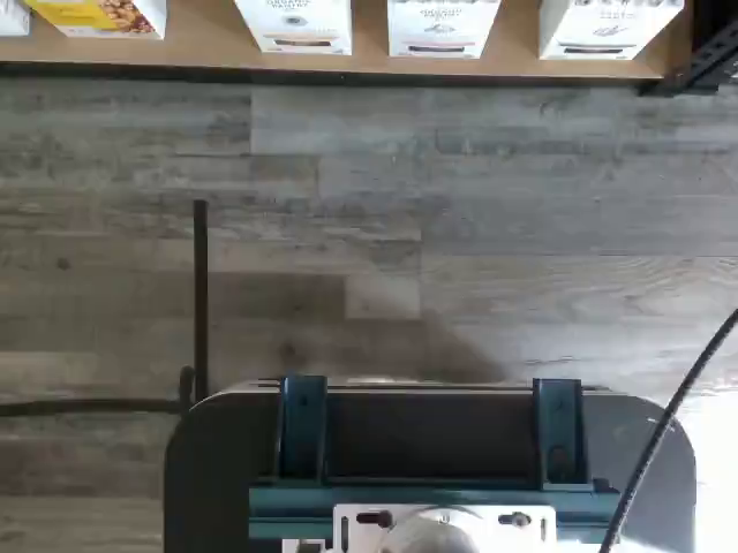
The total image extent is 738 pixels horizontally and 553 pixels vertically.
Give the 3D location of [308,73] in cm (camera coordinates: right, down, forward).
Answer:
(-9.9, -30.1, 97.2)

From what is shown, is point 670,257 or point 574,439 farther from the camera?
point 670,257

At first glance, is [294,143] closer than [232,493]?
No

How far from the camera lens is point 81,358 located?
3.322 feet

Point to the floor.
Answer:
[462,230]

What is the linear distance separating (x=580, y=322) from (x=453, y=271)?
193 millimetres

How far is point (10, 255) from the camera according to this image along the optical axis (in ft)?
3.325

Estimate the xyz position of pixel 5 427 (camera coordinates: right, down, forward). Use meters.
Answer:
(-0.543, 0.201, 1.016)

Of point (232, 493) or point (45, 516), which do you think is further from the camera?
point (45, 516)

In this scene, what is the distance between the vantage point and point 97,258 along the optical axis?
101.0cm

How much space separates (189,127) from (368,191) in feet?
0.897

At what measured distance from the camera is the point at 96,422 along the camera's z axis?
39.84 inches

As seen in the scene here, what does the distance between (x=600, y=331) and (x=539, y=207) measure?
0.195 metres

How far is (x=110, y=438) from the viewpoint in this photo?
1.011m

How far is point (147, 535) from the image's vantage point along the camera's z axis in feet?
3.313

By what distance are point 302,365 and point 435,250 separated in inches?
9.97

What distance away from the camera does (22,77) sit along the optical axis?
3.306 ft

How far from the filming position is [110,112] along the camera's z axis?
100.7 cm
